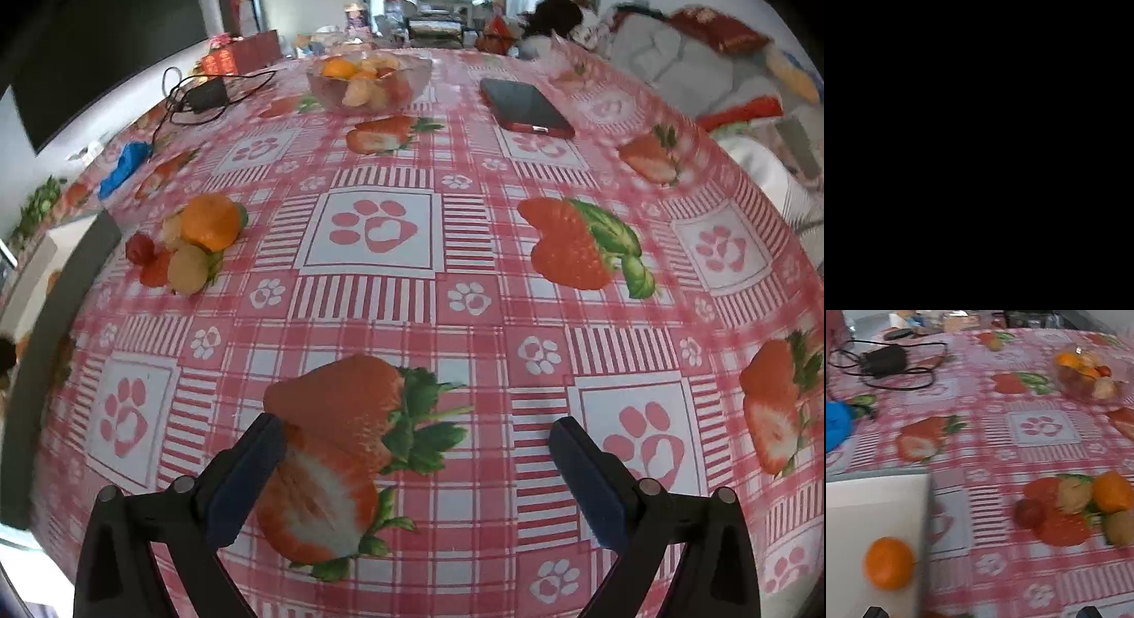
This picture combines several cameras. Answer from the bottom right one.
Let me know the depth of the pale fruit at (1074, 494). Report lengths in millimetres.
218 millimetres
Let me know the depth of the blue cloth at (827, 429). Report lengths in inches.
13.7 inches
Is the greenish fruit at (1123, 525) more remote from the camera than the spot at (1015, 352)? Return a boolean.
false
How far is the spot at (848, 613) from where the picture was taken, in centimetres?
17.0 centimetres
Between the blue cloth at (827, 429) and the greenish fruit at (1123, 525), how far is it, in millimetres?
352 millimetres
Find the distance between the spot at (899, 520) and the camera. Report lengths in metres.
0.233 metres
